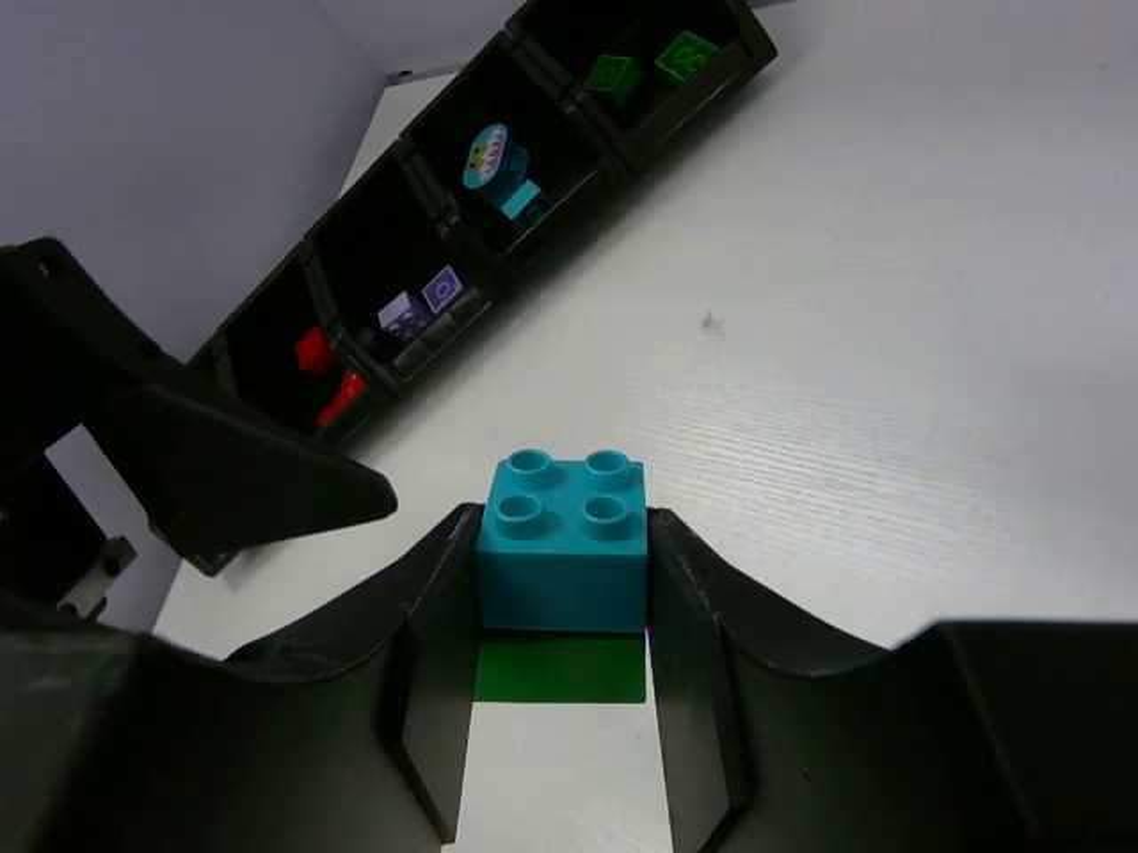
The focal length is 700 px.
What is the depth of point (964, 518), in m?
0.329
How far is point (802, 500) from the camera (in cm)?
37.4
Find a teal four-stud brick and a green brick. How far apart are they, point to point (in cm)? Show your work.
Teal four-stud brick: at (562, 541), depth ≈ 12.8 cm
Green brick: at (689, 52), depth ≈ 50.2 cm
Offset in the image plane ≈ 30.3 cm
Depth offset = 50.2 - 12.8 = 37.4 cm
Distance = √(offset in the image plane² + depth offset²) = √(30.3² + 37.4²) = 48.1 cm
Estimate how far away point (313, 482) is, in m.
0.200
